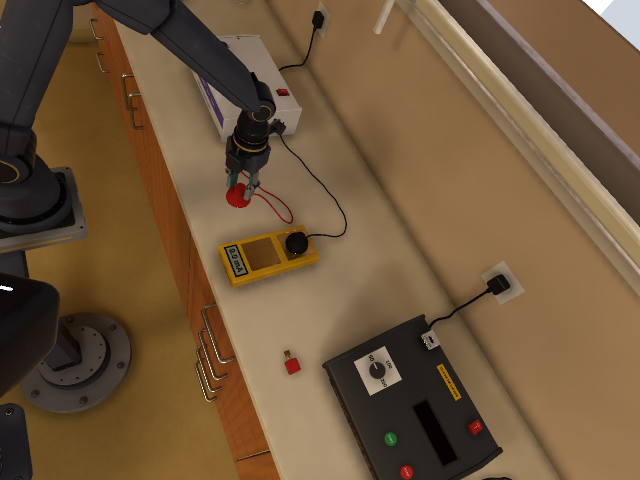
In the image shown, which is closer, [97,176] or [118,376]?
[118,376]

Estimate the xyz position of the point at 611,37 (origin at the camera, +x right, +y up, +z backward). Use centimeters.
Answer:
(40.9, 28.4, -53.1)

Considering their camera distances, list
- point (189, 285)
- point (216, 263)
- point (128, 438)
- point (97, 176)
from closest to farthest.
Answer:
point (216, 263)
point (189, 285)
point (128, 438)
point (97, 176)

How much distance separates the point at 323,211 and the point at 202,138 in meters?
0.38

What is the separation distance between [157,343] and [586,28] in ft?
5.34

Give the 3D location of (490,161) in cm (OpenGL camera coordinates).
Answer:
(36.3, 16.7, -80.6)

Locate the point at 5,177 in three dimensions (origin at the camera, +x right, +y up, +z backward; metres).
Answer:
(-0.468, 0.093, -0.563)

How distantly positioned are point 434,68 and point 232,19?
2.774 ft

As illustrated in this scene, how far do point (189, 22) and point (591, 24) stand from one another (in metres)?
0.56

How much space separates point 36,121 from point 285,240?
1786 millimetres

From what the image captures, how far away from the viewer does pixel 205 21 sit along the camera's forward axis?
1299 millimetres

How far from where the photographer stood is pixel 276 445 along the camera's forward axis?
2.312ft

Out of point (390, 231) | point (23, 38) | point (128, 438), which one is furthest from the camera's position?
point (128, 438)

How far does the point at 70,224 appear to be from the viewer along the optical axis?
688 mm

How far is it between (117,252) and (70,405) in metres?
0.64

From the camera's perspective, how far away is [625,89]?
0.53m

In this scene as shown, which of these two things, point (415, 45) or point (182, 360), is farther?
point (182, 360)

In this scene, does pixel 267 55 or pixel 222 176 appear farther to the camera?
pixel 267 55

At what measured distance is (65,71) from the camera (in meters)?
2.13

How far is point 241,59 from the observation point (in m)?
1.10

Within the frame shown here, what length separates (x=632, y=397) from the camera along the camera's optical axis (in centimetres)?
67.4

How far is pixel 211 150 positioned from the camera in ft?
3.34

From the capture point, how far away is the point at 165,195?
124.6 cm
